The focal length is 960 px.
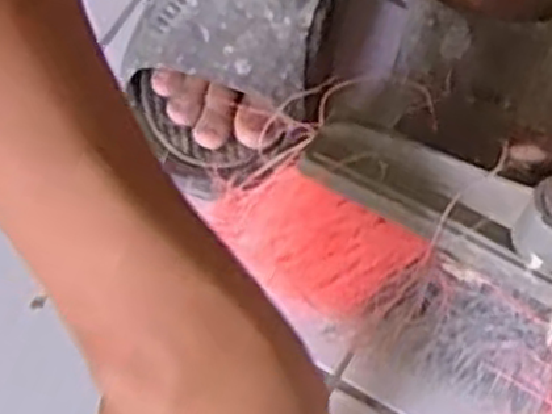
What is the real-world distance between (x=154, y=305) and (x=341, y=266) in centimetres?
16.5

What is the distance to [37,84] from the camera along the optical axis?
27.3cm

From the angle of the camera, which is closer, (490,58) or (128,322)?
(128,322)

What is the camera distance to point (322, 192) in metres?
0.413

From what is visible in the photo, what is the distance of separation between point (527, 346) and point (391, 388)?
9.3cm

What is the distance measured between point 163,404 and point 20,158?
0.281ft

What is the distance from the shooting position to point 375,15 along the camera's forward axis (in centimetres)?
57.3

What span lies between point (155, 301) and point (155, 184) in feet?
0.113

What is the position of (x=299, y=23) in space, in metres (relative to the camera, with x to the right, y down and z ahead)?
(0.012, -0.094, 0.499)

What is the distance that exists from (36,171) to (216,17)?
240 mm

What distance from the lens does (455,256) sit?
1.273 feet

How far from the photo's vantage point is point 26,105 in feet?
0.892

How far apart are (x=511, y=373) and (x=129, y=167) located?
0.724ft

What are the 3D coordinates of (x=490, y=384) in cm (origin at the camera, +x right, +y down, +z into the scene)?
(9.9, 8.2, 43.7)

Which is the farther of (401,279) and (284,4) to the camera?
(284,4)

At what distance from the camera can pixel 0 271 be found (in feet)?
1.730

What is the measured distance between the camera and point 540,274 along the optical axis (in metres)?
0.374

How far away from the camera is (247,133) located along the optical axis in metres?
0.509

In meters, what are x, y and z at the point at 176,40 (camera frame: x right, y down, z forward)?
(-0.050, -0.085, 0.504)

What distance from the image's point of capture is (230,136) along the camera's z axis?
0.515 meters

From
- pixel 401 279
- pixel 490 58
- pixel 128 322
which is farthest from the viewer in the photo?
pixel 490 58

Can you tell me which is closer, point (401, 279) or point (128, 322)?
point (128, 322)

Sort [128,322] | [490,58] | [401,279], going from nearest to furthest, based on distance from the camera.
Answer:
[128,322] < [401,279] < [490,58]
